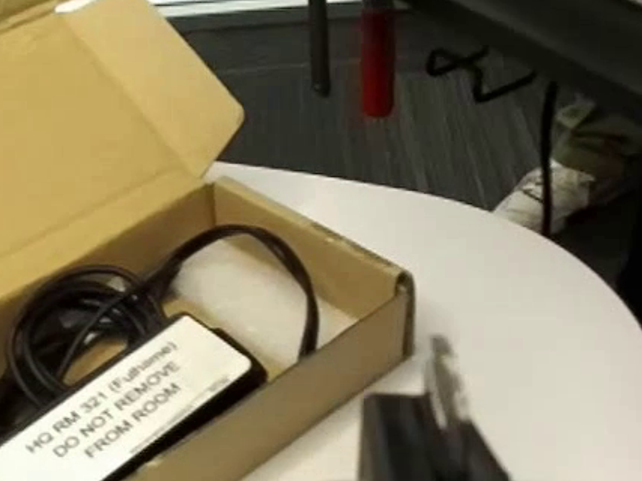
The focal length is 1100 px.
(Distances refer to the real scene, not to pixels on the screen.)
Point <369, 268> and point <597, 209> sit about 147.6 centimeters from each other.
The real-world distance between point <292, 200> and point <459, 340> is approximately 14.1 centimeters.
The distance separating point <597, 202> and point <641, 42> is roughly 141.1 centimeters.
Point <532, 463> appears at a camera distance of 43.0 centimeters.
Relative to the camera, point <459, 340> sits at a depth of 49.4 centimeters.
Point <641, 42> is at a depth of 50.4 centimeters.
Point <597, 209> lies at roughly 188.0 centimeters from the camera.
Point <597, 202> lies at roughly 188.0 centimeters from the camera.
